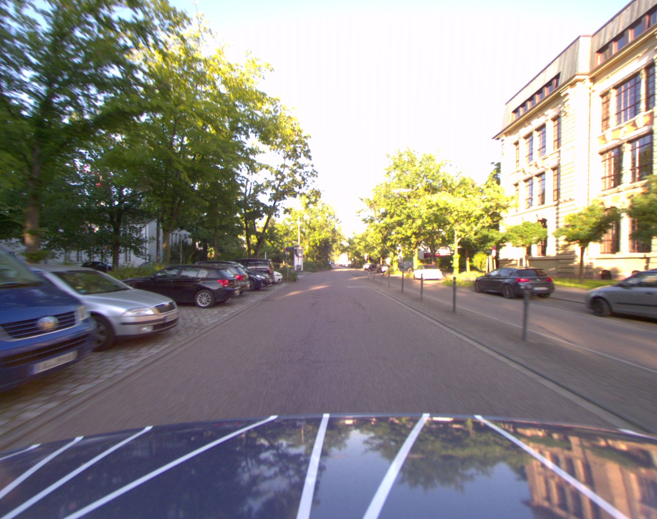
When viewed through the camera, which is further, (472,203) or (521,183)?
(521,183)

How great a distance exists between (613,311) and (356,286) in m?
12.0

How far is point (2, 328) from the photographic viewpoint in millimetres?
3026

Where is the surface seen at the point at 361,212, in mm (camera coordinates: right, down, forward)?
(3518, -5060, 32104)

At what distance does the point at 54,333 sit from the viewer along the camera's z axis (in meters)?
3.58

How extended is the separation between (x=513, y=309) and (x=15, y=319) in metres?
12.5

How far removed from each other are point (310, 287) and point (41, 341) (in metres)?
16.3

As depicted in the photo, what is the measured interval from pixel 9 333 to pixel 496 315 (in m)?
10.5

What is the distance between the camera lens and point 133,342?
506 cm

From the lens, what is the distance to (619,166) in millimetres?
22127

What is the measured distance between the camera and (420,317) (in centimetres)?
847

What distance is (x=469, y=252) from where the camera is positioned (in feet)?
111

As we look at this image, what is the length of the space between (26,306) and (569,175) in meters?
32.8

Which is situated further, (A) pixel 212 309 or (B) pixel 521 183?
(B) pixel 521 183

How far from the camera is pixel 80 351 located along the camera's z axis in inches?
149

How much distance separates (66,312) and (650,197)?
21.2m

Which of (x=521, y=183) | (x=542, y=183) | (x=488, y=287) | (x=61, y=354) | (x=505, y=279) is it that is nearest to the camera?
(x=61, y=354)

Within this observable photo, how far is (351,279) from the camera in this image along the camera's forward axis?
1049 inches

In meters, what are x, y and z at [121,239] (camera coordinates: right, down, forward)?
(-14.04, -1.35, 19.95)

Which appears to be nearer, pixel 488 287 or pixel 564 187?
pixel 488 287

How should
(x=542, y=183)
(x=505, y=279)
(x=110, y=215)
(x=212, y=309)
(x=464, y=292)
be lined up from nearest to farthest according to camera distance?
1. (x=212, y=309)
2. (x=505, y=279)
3. (x=464, y=292)
4. (x=110, y=215)
5. (x=542, y=183)

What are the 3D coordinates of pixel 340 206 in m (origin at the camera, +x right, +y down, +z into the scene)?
(2.32, -10.05, 57.06)

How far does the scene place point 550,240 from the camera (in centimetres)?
2722
